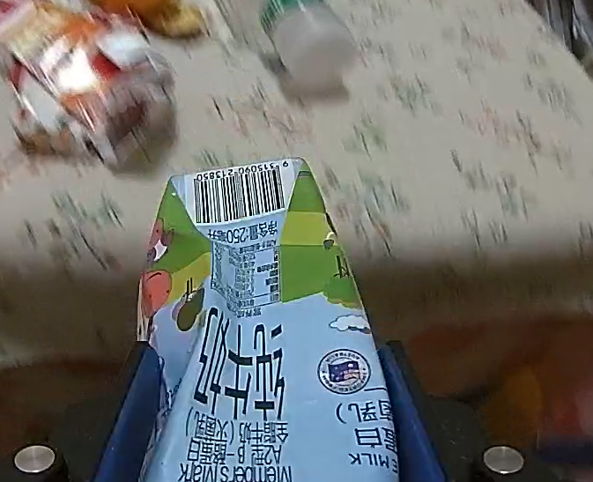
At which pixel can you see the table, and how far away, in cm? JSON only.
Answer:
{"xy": [488, 174], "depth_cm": 28.0}

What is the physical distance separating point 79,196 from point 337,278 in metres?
0.131

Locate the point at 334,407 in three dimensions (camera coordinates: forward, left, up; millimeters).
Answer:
(105, -8, -33)

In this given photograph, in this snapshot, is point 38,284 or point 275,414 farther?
point 38,284

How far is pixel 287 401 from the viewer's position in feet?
0.350

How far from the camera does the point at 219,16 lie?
0.331m

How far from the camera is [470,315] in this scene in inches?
11.66

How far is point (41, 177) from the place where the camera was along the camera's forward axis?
212 mm

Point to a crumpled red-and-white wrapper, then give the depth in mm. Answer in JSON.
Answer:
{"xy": [83, 77], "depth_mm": 225}

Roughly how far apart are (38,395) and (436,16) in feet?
1.368

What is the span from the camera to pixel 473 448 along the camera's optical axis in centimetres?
8.7

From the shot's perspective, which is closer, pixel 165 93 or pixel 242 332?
pixel 242 332

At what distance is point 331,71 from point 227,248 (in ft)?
0.565

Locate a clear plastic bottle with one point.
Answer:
[293,16]

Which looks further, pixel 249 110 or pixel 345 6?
pixel 345 6

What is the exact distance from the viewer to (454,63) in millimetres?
354

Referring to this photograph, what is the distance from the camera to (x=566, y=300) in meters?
0.317

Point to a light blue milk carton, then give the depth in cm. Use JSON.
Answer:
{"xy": [258, 411], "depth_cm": 10.6}

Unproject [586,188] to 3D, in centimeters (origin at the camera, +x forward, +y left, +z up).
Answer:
(29.1, -17.4, 3.0)

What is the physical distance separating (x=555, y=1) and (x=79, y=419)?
119.5 centimetres

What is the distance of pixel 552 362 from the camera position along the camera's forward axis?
0.443 m
